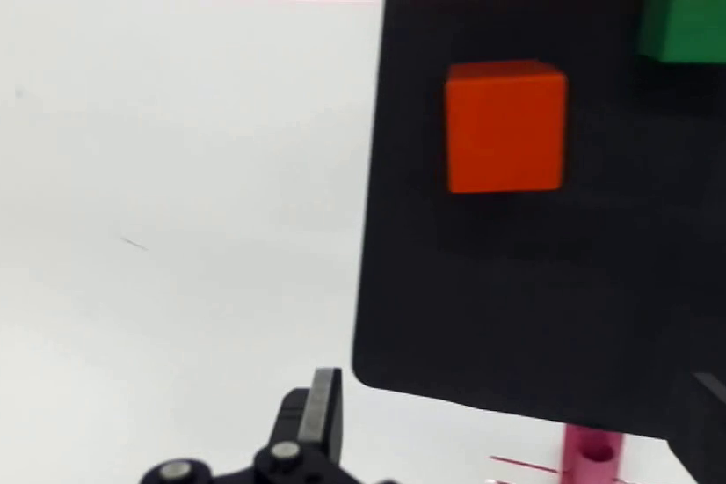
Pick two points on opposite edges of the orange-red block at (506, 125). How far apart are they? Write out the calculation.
Physical span ~ 5.0 cm
Opposite edges: (446, 127), (564, 124)
Span in pixels = sqrt((564 - 446)**2 + (127 - 124)**2) = 118 px
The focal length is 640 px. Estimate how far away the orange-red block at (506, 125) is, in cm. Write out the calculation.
Depth = focal length * physical span / span in pixels = 640 * 5.0 / 118 = 27.1 cm
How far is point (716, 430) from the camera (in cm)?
14.4
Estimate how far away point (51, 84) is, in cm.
40.5
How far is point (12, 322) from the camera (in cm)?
50.0
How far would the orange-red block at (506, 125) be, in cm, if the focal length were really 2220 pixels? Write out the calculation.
Depth = focal length * physical span / span in pixels = 2220 * 5.0 / 118 = 94.1 cm
